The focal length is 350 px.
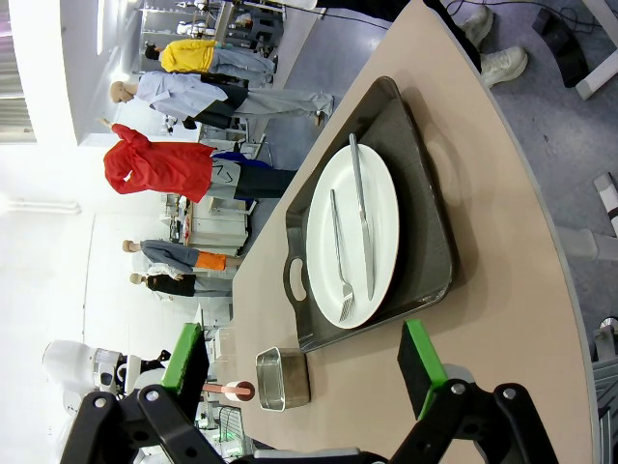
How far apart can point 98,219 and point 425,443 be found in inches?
244.93

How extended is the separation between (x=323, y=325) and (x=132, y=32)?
239.86 inches

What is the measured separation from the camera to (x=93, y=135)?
3.966 m

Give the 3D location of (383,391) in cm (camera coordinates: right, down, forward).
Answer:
(9.5, 19.6, 41.5)

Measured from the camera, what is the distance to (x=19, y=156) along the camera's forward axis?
11.957 feet

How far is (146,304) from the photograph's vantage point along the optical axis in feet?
16.840

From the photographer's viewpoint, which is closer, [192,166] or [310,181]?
[310,181]

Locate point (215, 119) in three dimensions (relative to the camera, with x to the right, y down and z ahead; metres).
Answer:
(-0.622, -0.790, 2.173)

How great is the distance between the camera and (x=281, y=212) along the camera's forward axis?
0.831 m

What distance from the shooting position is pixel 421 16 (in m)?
0.381

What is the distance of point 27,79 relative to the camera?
2.596 metres

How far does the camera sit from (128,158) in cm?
237.0

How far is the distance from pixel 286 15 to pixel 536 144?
4122mm

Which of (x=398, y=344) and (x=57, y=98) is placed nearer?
(x=398, y=344)

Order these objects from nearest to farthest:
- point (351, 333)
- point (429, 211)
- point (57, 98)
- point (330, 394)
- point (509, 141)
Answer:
point (509, 141) < point (429, 211) < point (351, 333) < point (330, 394) < point (57, 98)

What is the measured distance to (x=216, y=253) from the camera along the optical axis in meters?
4.240

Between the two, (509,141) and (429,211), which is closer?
(509,141)

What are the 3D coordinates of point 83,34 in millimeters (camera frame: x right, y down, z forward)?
(-2567, -2318, 2887)

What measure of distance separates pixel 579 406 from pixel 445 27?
418 mm

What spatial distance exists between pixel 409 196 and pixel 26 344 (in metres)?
5.750

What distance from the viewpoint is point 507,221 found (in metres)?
0.273

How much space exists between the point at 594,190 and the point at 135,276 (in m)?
5.217

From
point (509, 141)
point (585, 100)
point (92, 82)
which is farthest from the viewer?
point (92, 82)
